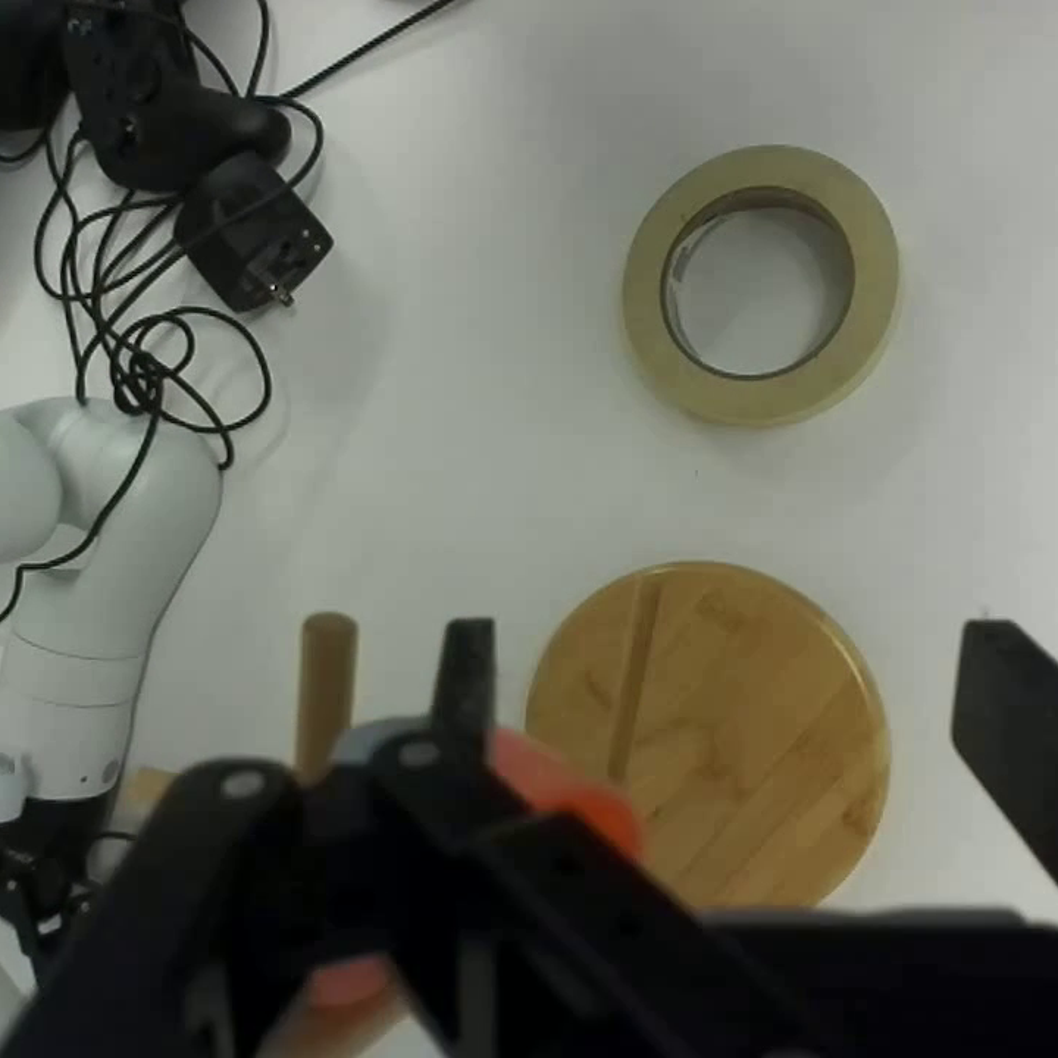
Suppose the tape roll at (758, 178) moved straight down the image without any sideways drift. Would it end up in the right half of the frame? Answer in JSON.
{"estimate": "yes"}
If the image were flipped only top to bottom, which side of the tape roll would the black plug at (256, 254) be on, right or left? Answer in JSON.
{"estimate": "left"}
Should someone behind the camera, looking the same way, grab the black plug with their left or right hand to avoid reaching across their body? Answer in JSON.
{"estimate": "left"}
